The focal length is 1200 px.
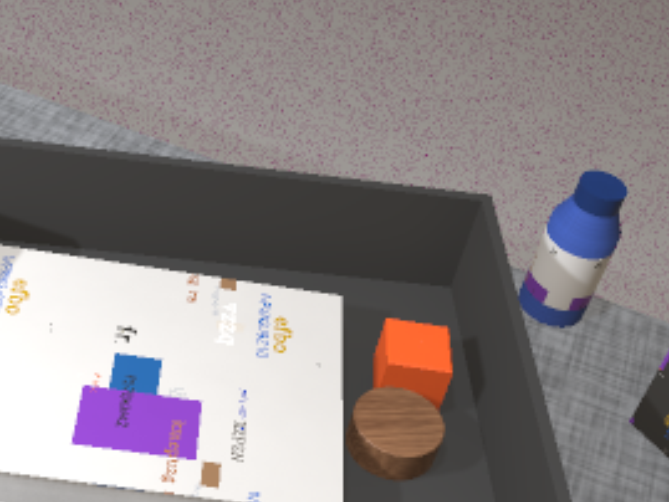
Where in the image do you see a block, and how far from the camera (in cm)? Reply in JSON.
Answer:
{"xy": [414, 359], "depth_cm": 68.0}

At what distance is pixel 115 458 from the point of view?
1.948 feet

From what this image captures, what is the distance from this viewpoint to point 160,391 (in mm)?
635

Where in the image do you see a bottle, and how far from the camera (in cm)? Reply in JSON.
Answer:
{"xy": [573, 252], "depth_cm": 75.4}

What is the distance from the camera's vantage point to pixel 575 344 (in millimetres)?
782

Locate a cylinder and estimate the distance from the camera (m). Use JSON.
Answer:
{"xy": [394, 433], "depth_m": 0.655}

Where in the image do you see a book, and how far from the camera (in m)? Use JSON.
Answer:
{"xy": [108, 393], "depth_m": 0.626}

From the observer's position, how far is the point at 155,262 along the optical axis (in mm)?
757
